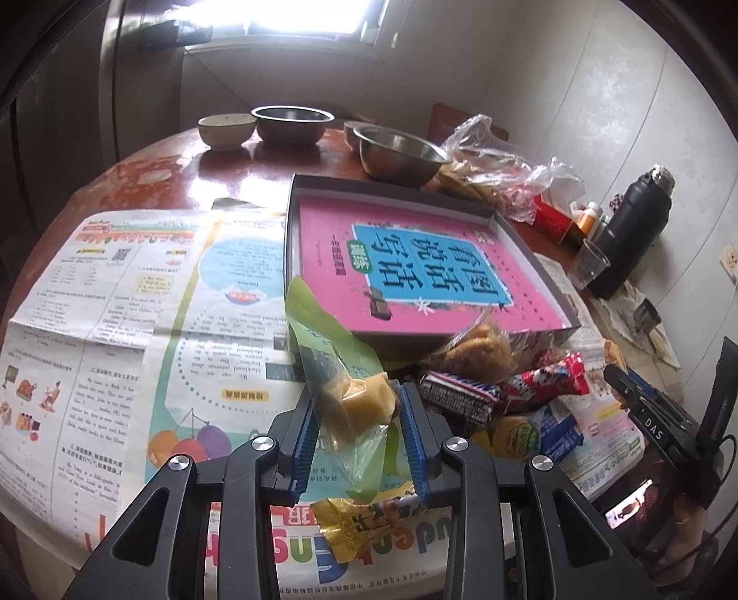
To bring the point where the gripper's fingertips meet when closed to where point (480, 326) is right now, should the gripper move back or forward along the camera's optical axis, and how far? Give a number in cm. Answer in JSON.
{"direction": "forward", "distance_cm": 4.1}

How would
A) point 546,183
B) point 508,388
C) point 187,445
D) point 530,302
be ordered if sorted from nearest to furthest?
point 187,445
point 508,388
point 530,302
point 546,183

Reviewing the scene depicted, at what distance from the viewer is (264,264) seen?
0.802ft

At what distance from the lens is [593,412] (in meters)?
0.227

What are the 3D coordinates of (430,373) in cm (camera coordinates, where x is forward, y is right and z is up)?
(17.8, 4.3, -3.7)

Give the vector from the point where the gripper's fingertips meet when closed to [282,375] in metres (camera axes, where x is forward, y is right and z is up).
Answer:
(0.050, -0.053, -0.005)

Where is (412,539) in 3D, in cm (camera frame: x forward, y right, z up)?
(13.0, 2.9, -13.3)

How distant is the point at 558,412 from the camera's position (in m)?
0.187

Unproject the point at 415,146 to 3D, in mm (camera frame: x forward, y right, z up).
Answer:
(467, 99, 322)

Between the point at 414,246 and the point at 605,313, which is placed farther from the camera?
the point at 605,313

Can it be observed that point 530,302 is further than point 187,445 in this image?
Yes

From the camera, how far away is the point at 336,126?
1.103 meters

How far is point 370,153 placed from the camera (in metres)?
0.387

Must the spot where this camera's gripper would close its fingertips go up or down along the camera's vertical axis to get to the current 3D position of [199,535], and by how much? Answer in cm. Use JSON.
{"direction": "down", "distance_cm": 2.2}

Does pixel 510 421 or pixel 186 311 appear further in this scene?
pixel 186 311

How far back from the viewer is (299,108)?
0.495m

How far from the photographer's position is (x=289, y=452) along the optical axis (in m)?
0.074

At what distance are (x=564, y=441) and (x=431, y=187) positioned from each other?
0.455 meters

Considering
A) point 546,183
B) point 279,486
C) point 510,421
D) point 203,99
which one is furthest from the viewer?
point 203,99

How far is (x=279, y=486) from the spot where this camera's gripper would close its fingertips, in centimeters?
7.1

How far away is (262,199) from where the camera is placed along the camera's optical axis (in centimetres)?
31.8

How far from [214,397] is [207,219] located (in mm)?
204

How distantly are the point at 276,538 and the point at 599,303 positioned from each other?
578mm

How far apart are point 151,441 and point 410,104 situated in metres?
1.516

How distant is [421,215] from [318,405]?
0.320 metres

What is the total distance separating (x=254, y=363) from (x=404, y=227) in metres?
0.234

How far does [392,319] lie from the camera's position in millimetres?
225
